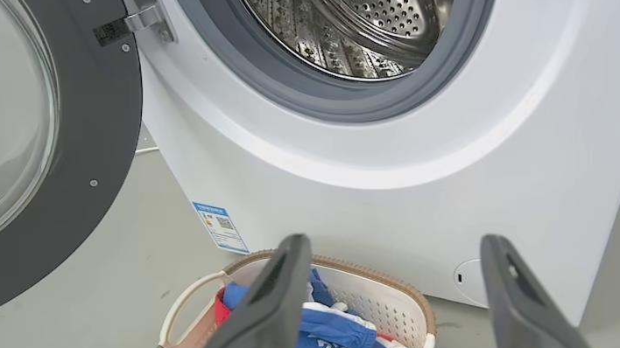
Question: In terms of distance to the camera, which is greater: pixel 549,21 or pixel 331,237?
Answer: Pixel 331,237.

Question: In terms of depth, which comes first from the camera: pixel 319,195 or pixel 68,126?
Answer: Pixel 68,126.

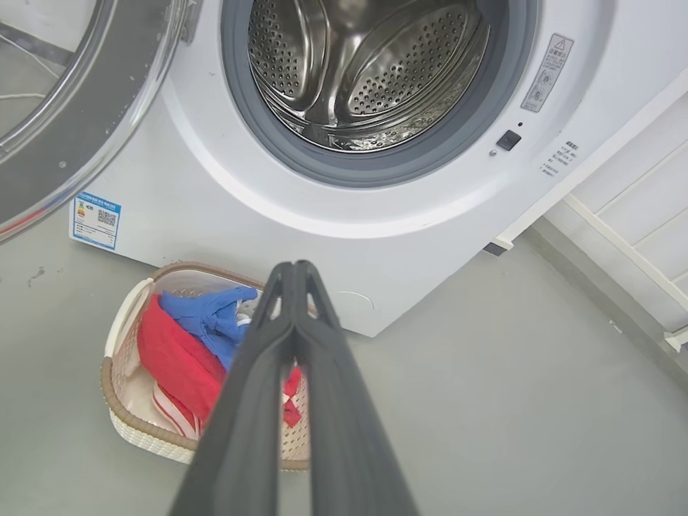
Question: In terms of distance to the camera, which is greater: pixel 615,117 or pixel 654,368?
Answer: Pixel 654,368.

Question: In terms of depth, which comes first from the camera: pixel 608,357 or pixel 81,76?
Answer: Pixel 81,76.

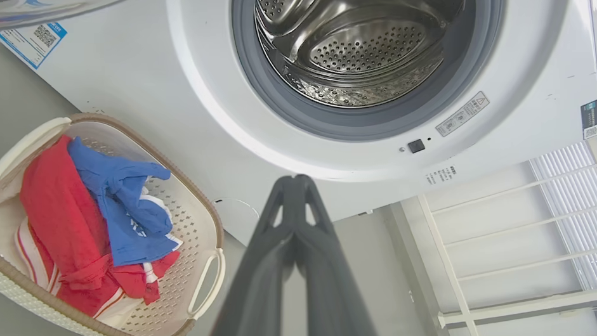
Question: In terms of distance to the camera, which is greater: pixel 112,160 or pixel 266,87?
Answer: Pixel 266,87.

Question: In terms of depth, which comes first from the camera: pixel 115,151 or pixel 534,94?
Answer: Pixel 534,94.

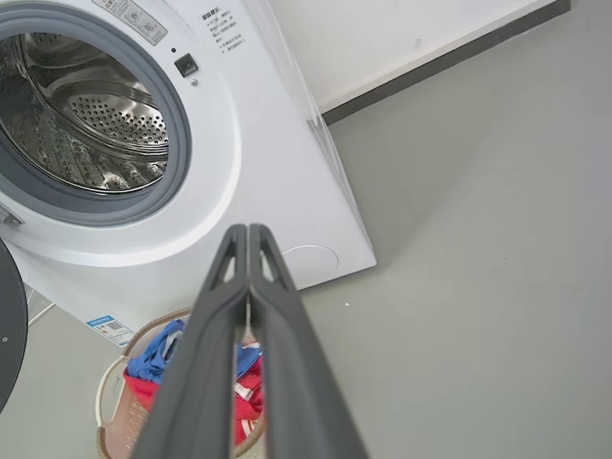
Question: In terms of distance to the camera, which is greater: pixel 515,245 or pixel 216,42?
Answer: Pixel 515,245.

Question: In terms of depth, which comes first from the camera: pixel 89,321 or pixel 90,15?
Answer: Pixel 90,15.

